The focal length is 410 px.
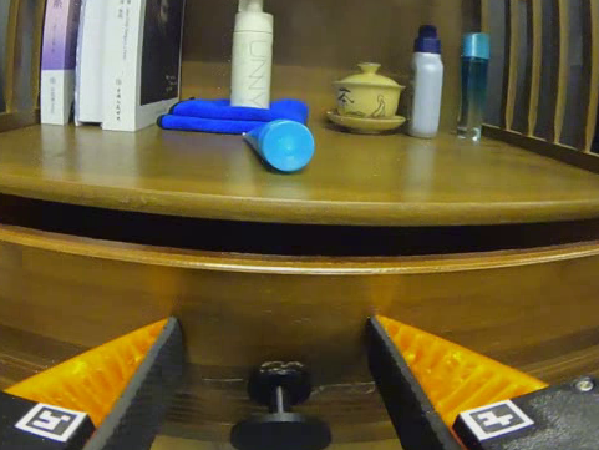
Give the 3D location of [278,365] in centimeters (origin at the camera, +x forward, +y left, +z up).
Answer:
(15.0, 0.7, -6.3)

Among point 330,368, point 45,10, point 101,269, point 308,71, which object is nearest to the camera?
point 101,269

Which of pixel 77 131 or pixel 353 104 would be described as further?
pixel 353 104

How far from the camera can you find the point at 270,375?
0.478 ft

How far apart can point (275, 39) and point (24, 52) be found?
30.5 centimetres

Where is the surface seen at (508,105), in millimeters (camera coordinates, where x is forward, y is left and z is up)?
(408, -245, 146)

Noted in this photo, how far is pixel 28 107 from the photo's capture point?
32.6cm

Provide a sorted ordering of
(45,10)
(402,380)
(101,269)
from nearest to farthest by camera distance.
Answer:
1. (402,380)
2. (101,269)
3. (45,10)

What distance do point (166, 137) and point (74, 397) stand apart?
275 millimetres

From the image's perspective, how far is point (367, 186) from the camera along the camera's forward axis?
22.6 centimetres

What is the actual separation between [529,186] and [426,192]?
82 millimetres

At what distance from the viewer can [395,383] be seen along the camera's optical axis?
0.116 meters

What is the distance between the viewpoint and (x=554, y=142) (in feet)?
1.092

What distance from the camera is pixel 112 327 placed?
0.144m

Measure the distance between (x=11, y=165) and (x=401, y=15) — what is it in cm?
48.8

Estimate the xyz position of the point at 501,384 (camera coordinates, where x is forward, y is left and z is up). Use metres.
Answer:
(0.096, -0.056, -0.054)

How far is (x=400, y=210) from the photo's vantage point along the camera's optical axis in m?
0.196

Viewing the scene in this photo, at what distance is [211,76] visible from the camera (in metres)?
0.476

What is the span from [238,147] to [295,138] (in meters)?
0.084

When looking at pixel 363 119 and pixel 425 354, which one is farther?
pixel 363 119

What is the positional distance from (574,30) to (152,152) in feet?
1.285

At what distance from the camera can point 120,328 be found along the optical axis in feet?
0.475
